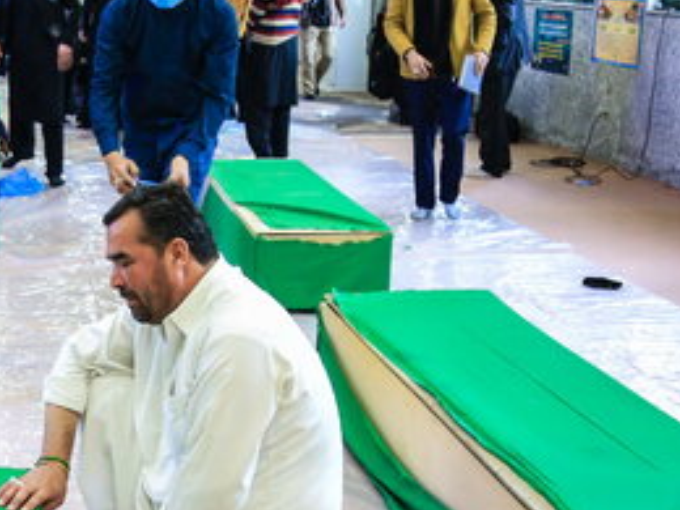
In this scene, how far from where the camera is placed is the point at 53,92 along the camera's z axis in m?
6.39

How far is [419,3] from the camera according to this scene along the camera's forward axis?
561 cm

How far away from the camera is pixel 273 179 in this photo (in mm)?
5016

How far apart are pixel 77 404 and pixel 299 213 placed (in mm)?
2320

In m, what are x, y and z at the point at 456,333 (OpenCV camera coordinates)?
(0.29, 0.20, 3.11)

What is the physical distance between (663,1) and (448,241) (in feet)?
9.14

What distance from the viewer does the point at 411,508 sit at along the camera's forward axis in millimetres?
2713

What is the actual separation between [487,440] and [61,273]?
8.89 feet

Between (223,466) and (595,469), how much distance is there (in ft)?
2.68

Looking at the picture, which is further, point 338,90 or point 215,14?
point 338,90

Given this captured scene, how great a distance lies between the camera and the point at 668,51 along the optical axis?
289 inches

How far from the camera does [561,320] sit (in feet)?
14.7

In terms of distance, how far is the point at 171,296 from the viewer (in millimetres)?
1968

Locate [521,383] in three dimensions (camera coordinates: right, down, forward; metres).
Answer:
(0.41, 0.29, 2.80)

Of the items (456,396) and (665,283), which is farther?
(665,283)

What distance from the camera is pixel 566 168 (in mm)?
7881

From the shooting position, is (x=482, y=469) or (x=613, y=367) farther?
(x=613, y=367)

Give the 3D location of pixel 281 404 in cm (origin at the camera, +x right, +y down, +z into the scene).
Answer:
(-10, 24, 195)

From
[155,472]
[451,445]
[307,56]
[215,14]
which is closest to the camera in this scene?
[155,472]

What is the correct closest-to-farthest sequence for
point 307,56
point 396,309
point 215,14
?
point 396,309 < point 215,14 < point 307,56

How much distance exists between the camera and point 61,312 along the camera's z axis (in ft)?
13.8

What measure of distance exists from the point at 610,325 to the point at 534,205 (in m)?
2.26

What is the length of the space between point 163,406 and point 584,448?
874mm
